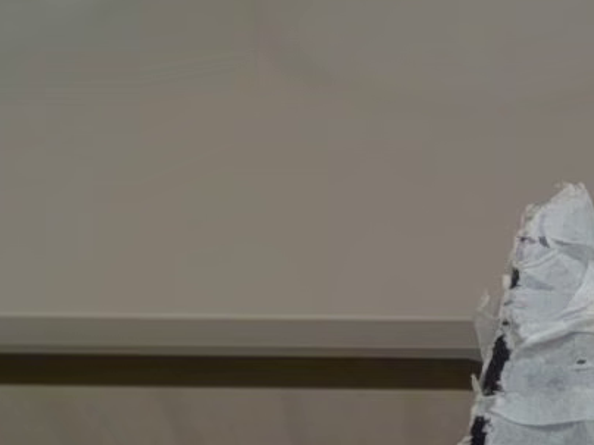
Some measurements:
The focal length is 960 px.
depth reading for the surface at column 119, row 188 ... 0.393 m.
measured distance the surface at column 412, row 250 to the surface at column 199, row 316 ... 0.077 m.
the surface at column 408, row 81 z distance from camera ... 0.424 m.
distant one of the surface at column 365, row 125, the surface at column 199, row 316 ... The surface at column 365, row 125.
sensor-to-surface at column 575, row 82 distance ... 0.411 m.
range to the surface at column 412, row 250 ... 0.347 m.
straight-line distance the surface at column 408, row 81 to the surface at column 119, row 188 ... 0.127 m.
the surface at column 119, row 47 to the surface at column 365, row 125 straight line ... 0.128 m.
